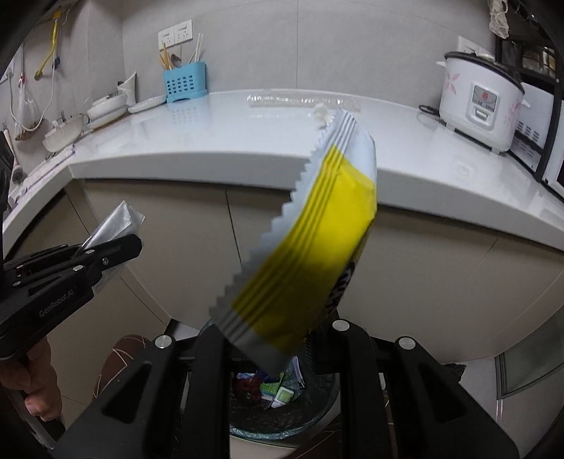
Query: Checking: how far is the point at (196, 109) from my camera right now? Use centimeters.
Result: Roughly 40.3 centimeters
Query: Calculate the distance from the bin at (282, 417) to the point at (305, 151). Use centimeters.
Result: Roughly 44.1 centimeters
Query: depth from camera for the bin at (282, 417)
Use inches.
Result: Roughly 11.7 inches
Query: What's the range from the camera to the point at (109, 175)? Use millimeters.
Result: Roughly 259 millimeters
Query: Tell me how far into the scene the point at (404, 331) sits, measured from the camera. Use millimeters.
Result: Roughly 404 millimeters
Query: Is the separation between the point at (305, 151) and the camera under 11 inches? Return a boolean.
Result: True
